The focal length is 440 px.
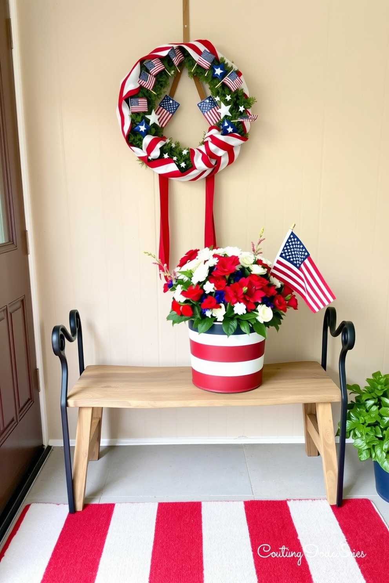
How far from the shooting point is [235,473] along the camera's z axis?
2186mm

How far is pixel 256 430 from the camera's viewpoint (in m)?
2.46

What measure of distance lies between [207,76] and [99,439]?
1.91 m

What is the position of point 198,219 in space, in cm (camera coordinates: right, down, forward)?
(2, -37, 228)

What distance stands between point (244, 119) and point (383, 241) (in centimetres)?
96

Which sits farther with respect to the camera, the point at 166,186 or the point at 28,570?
the point at 166,186

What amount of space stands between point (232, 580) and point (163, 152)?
1.79 m

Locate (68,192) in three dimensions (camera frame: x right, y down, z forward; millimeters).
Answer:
(-642, -506, 2242)

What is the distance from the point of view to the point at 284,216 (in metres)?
2.28

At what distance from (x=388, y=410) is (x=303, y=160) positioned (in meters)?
1.26

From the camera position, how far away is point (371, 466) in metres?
2.25

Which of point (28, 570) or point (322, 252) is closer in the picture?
point (28, 570)

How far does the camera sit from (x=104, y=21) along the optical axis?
2105mm

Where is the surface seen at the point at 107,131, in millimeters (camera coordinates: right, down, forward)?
(-433, -799, 2189)

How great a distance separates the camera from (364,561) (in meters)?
1.63

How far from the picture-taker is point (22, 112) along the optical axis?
2.16 metres

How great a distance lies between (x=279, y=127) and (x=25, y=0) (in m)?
1.35

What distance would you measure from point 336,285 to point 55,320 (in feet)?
4.96

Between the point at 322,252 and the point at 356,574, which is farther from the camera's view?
the point at 322,252

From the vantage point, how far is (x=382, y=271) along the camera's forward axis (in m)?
2.33

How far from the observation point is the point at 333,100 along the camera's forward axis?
218 centimetres
